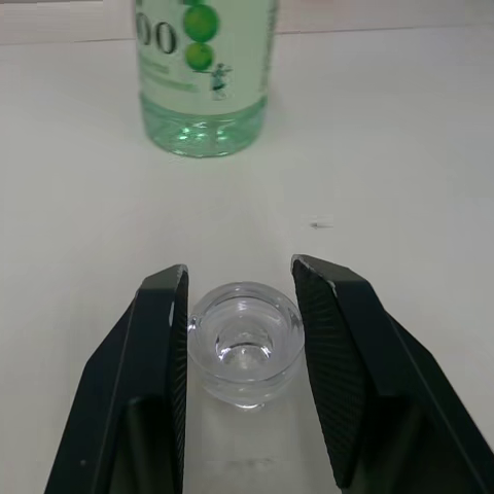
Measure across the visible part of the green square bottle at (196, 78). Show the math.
Physical size: about 5.7 cm
Edges: (140, 78), (268, 78)
Apparent size = 268 - 140 = 128 px
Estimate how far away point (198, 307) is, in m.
0.12
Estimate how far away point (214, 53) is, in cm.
15.6
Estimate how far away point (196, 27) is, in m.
0.15
